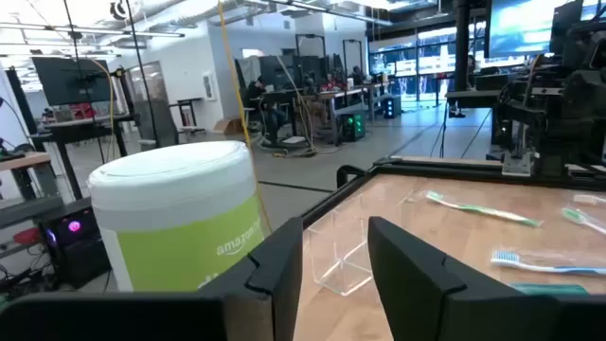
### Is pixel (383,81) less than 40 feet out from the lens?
Yes.

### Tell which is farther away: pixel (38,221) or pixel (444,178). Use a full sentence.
From the camera's viewpoint, the farther of pixel (38,221) and pixel (444,178) is pixel (38,221).

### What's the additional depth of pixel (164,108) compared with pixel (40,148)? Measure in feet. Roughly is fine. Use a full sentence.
The offset in depth of pixel (164,108) relative to pixel (40,148) is 4 feet.

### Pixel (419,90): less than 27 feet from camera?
Yes.

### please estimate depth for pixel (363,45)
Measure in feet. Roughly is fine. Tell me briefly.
Pixel (363,45) appears at a camera distance of 18 feet.

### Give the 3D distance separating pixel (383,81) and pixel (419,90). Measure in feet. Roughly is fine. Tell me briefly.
The Euclidean distance from pixel (383,81) to pixel (419,90) measures 2 feet.

